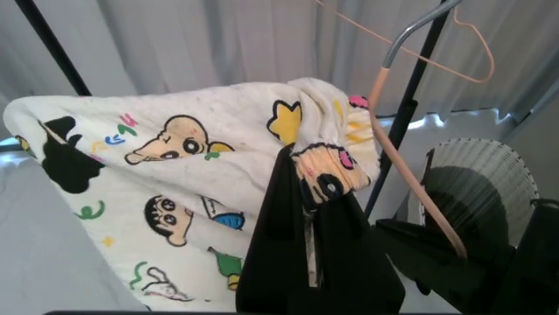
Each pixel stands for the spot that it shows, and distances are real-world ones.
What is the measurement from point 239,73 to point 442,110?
1.178m

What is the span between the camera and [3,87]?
1156 millimetres

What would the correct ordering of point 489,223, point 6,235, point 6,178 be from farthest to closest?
point 6,178 > point 6,235 > point 489,223

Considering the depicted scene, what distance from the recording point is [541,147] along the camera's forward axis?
1.316 m

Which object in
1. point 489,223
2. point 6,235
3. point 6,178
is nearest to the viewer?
point 489,223

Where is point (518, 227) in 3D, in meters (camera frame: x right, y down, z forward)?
(0.715, 0.202, 0.836)

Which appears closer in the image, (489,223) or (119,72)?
(489,223)

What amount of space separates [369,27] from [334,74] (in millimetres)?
255

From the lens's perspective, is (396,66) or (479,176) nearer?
(479,176)

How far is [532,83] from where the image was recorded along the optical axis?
5.054 ft

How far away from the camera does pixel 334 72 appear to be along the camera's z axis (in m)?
1.342

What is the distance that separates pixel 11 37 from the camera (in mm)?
1129

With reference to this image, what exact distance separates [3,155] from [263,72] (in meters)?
1.501

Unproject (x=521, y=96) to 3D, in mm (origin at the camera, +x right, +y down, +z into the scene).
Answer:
(1390, -362, 1600)

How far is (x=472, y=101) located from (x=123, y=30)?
188.2 cm

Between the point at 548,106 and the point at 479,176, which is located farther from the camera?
the point at 548,106

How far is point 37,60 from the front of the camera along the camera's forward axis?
1221 mm

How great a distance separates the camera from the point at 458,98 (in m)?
1.639

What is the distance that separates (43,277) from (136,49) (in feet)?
3.376

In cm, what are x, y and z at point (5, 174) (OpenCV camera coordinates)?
(-142.7, 7.6, 145.4)

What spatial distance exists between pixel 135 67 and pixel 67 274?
3.048 ft

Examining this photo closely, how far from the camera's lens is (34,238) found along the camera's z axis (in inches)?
48.73

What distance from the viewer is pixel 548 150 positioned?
1.287 meters
